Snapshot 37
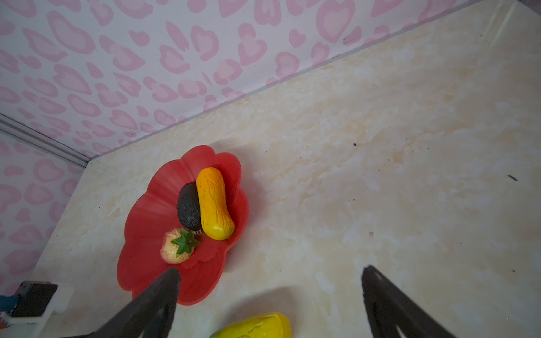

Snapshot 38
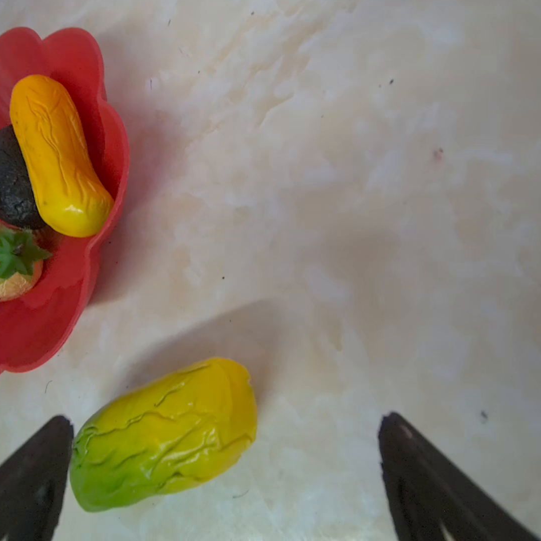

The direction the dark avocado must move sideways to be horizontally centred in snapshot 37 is right.
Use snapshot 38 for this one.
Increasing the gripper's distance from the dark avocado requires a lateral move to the right.
